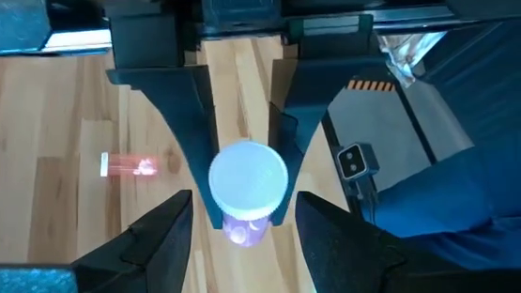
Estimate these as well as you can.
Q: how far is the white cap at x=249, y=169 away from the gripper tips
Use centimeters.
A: ~1.7 centimeters
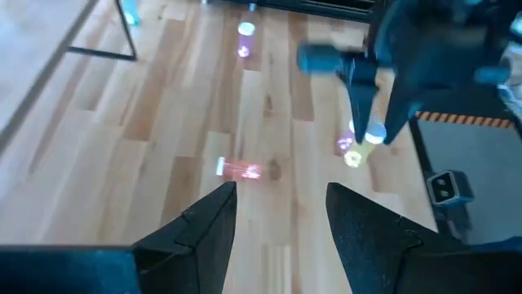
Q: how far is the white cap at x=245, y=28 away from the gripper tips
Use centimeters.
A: ~42.3 centimeters
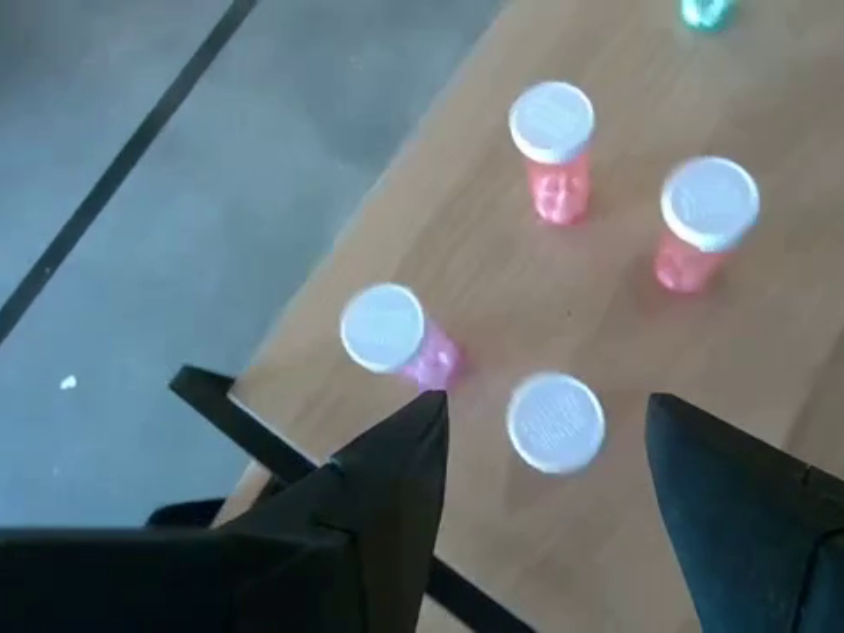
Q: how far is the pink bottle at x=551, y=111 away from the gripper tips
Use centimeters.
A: ~11.3 centimeters
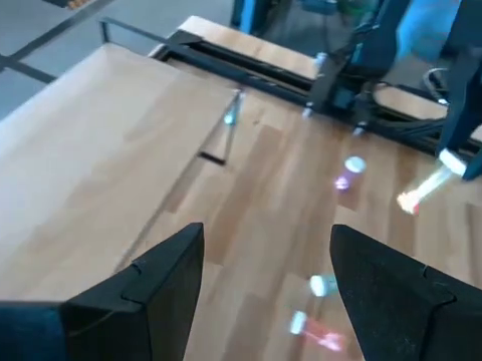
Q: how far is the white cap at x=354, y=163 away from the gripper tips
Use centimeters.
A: ~42.6 centimeters
